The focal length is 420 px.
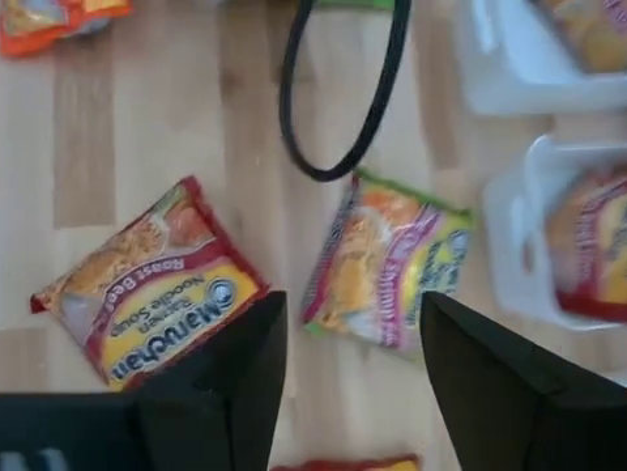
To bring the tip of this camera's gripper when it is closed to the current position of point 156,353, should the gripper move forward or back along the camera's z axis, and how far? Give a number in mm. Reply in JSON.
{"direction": "forward", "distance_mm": 171}

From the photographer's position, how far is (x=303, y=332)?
33.8cm

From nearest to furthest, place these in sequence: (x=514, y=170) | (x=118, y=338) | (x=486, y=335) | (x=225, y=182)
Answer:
(x=486, y=335)
(x=118, y=338)
(x=514, y=170)
(x=225, y=182)

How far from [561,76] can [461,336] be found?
414 millimetres

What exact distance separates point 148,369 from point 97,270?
0.082 metres

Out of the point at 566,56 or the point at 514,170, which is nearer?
the point at 514,170

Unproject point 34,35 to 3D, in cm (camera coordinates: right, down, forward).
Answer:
(-22.0, -15.7, 33.2)

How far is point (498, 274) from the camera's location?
13.85 inches

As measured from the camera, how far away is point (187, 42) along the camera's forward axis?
0.363 m

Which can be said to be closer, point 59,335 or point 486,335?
point 486,335

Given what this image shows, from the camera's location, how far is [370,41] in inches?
15.11

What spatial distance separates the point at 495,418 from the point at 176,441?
52 millimetres

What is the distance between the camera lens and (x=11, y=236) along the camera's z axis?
0.323 m

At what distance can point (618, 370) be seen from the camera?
36.2 cm

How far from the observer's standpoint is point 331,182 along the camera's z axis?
14.13 inches

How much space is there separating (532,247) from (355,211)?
129 millimetres

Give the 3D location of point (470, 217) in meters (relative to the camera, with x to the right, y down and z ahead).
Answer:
(0.127, -0.014, 0.340)

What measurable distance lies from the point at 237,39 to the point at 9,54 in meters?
0.182

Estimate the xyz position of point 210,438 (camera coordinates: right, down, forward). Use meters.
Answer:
(-0.013, 0.026, 0.054)

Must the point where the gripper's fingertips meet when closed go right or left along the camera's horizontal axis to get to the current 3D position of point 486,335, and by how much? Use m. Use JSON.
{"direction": "right", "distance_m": 0.021}

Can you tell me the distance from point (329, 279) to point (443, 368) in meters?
0.233

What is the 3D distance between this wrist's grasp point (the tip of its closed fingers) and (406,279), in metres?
0.221

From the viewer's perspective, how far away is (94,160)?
0.339 m

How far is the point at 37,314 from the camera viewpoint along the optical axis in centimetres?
31.6

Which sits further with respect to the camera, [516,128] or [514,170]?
[516,128]

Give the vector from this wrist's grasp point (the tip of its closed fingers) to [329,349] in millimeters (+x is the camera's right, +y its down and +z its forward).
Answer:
(2, 72, 229)

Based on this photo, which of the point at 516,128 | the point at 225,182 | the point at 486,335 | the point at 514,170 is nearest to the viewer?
the point at 486,335
